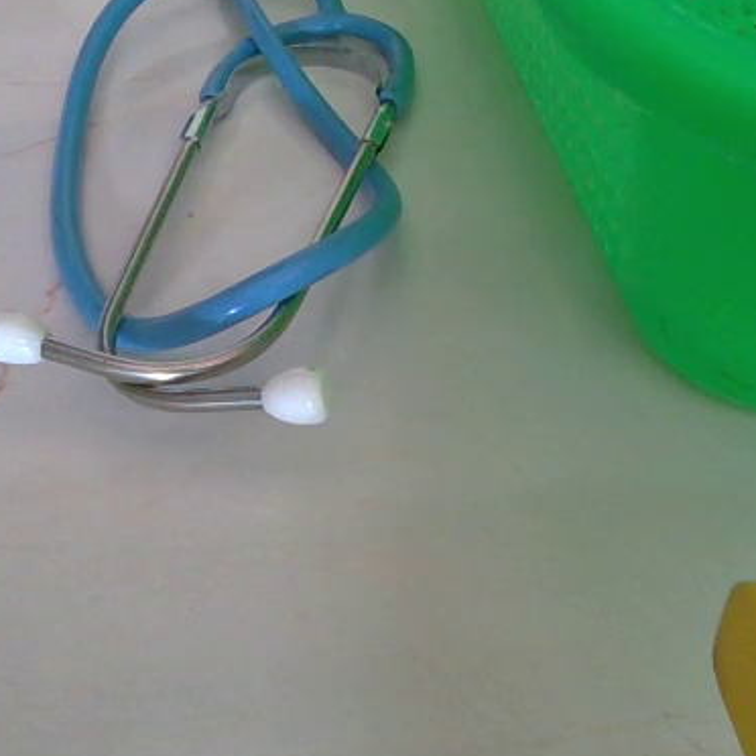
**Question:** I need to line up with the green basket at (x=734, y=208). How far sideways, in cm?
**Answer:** 6.3 cm to the right

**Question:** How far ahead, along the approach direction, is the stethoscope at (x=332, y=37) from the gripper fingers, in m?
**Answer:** 0.229 m

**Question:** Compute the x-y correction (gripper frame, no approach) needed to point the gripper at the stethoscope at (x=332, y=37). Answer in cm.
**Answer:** 0.8 cm to the right; 4.3 cm up

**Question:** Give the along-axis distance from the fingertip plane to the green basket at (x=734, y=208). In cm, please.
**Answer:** 4.6 cm

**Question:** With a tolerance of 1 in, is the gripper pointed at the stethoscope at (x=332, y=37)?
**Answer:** no

